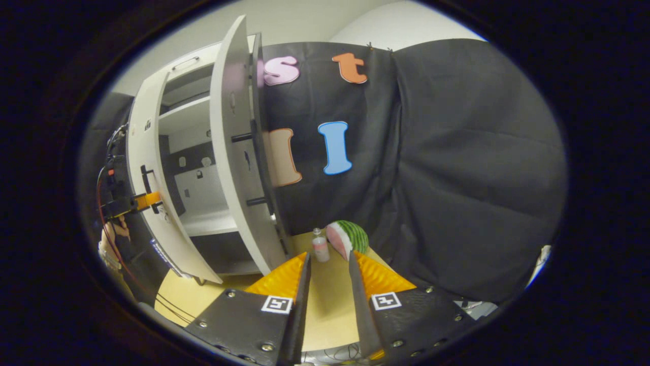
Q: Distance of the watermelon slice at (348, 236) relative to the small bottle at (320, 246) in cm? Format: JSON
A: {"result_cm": 13.3}
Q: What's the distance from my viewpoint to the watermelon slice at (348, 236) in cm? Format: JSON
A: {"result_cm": 67.6}
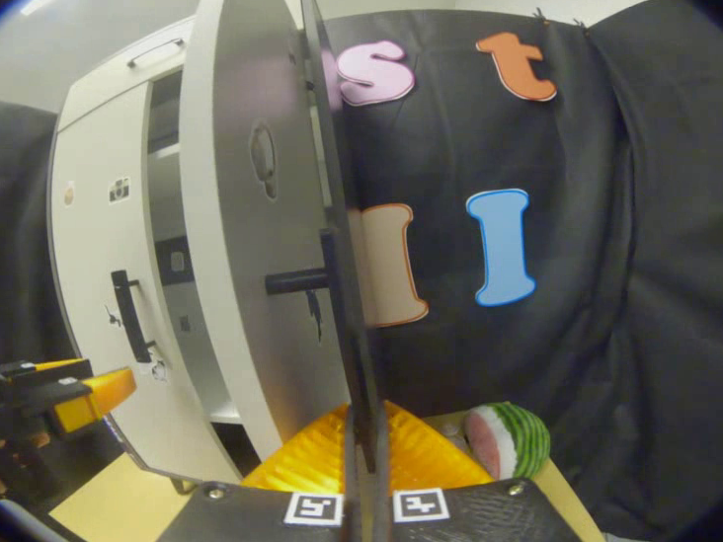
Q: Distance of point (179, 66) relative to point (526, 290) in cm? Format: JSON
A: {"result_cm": 86.9}
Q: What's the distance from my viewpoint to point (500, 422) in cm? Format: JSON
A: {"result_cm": 56.4}
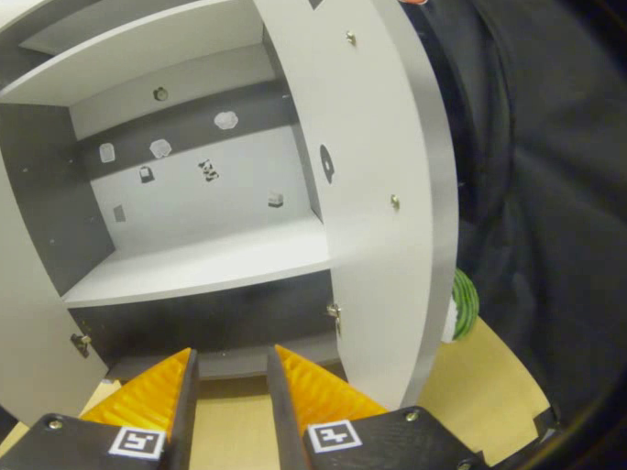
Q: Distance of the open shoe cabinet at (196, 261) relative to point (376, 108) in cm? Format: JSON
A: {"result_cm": 45.6}
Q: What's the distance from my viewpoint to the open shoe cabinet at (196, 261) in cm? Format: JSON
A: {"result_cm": 50.1}
